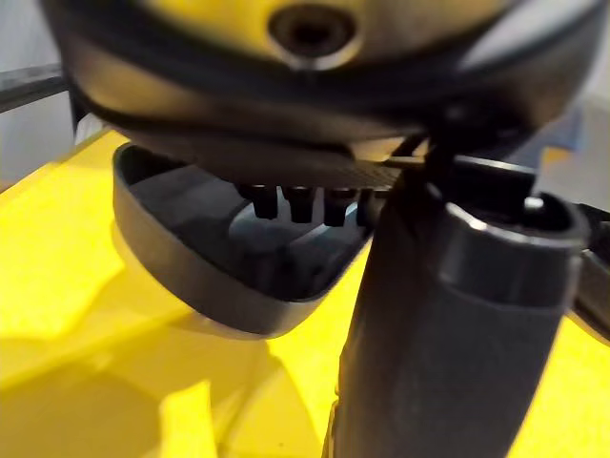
Q1. distance camera point (267,443)
A1. 108 millimetres

Q2. distance camera point (382,218)
A2. 61 millimetres

Q3. distance camera point (210,301)
A3. 93 millimetres

Q4. distance camera point (209,409)
A4. 111 millimetres

Q5. distance camera point (121,61)
A5. 46 millimetres

Q6. distance camera point (71,239)
A6. 158 millimetres

